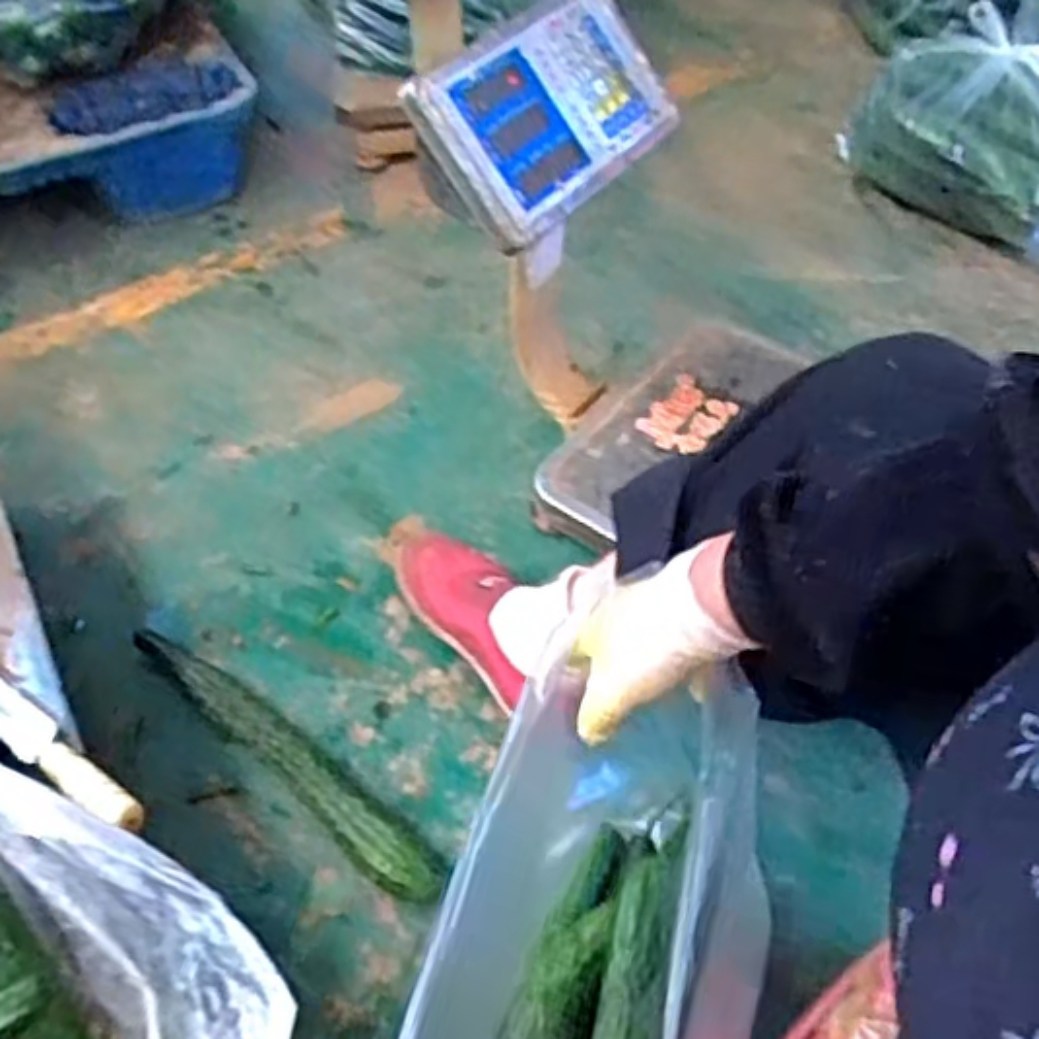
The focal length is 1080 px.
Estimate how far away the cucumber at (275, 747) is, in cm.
85.5
